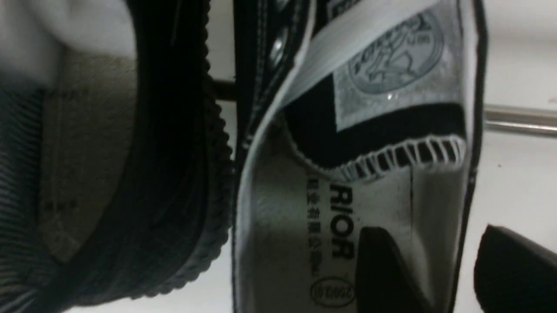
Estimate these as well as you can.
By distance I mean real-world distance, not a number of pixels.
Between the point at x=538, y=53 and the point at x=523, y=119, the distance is 4.6 centimeters.
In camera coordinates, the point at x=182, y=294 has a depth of 24.9 centimeters.
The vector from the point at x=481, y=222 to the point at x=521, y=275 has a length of 15.6 centimeters.
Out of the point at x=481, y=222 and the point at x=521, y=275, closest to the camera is the point at x=521, y=275.
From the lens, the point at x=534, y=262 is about 9.6 centimeters away.
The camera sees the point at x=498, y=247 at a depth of 10.5 centimeters.
